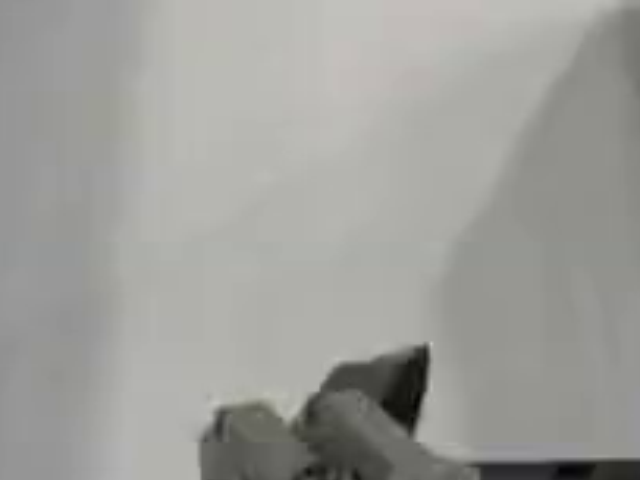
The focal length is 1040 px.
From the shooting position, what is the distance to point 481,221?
1.419 metres

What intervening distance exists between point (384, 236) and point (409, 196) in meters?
0.065

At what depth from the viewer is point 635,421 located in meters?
1.342

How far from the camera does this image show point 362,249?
57.67 inches

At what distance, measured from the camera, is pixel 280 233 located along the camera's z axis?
150.0cm

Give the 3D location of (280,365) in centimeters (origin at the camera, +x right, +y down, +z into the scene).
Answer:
(-4.4, 16.8, 148.7)

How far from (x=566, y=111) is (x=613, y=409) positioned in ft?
1.336

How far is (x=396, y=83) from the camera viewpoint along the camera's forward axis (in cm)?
146.5

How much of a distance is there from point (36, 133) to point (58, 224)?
0.448ft

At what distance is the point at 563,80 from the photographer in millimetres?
1398

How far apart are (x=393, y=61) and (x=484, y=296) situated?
0.354 metres

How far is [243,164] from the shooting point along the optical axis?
1.522 m

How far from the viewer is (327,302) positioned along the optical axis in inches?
58.04

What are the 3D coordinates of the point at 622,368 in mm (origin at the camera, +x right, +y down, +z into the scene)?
(398, 175, 1351)

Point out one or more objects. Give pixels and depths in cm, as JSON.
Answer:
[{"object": "white wall", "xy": [208, 10], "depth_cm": 155.1}]
